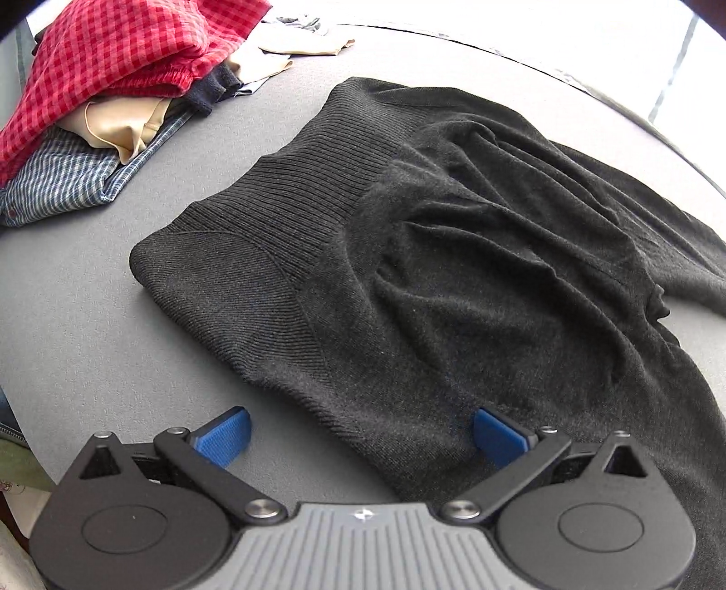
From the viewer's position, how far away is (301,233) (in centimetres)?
18.0

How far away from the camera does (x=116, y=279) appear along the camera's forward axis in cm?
18.3

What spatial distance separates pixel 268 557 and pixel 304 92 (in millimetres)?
380

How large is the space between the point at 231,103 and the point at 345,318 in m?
0.300

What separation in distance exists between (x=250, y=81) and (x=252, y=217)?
25.2 cm

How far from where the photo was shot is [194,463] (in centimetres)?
7.5

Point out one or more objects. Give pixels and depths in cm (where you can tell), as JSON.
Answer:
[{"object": "grey table", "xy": [68, 327]}, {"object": "black sweater", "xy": [453, 253], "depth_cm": 18.3}]

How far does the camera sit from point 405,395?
0.150m

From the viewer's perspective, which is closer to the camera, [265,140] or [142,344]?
[142,344]

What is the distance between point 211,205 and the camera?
0.609 ft

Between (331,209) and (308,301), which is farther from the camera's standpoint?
(331,209)

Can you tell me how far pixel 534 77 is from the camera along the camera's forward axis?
35.7 cm

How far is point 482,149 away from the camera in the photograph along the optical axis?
224mm

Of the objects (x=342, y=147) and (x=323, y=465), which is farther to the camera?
(x=342, y=147)

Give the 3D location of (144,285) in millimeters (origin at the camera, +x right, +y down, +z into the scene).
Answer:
(-123, -25, 162)

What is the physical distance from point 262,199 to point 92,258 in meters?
0.145

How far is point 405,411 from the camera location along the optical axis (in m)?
0.146

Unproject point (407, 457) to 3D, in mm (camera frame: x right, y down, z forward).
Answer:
(19, 52, 131)
